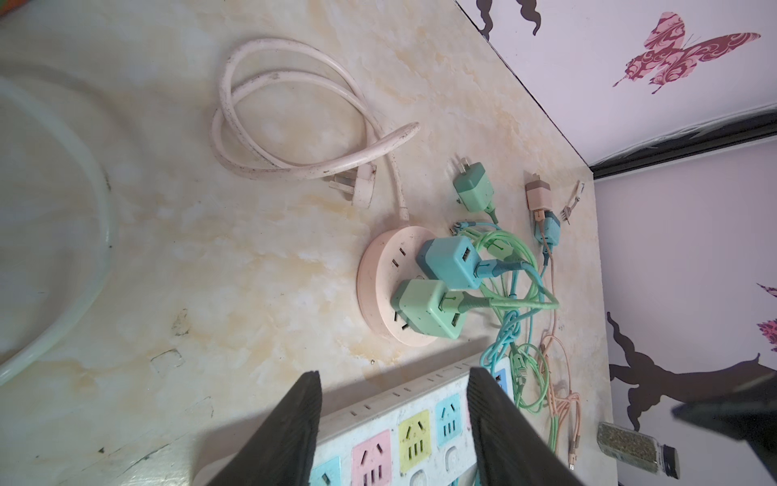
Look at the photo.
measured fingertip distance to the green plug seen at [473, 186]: 27.5 cm
